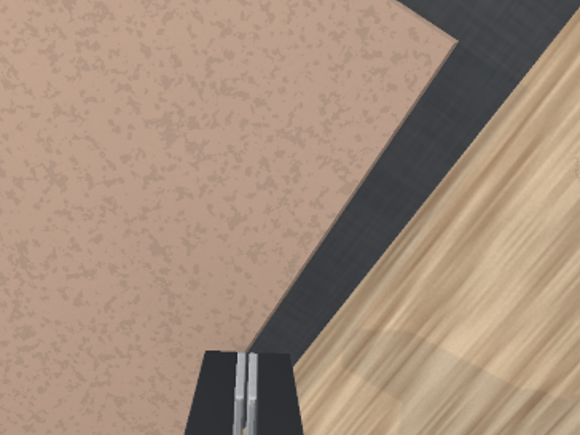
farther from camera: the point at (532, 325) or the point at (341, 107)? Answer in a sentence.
Of the point at (532, 325) and the point at (341, 107), the more remote from the camera is the point at (532, 325).
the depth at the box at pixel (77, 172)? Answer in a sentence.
The depth at the box at pixel (77, 172) is 13.6 centimeters.
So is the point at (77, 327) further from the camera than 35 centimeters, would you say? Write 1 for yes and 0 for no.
0
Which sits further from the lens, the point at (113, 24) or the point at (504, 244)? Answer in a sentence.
Between the point at (504, 244) and the point at (113, 24), the greater distance from the camera belongs to the point at (504, 244).
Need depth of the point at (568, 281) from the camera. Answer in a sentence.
The point at (568, 281) is at a depth of 19.0 centimeters.
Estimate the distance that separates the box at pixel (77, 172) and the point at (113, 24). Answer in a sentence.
Measured point to point, the box at pixel (77, 172) and the point at (113, 24) are 3.0 centimeters apart.
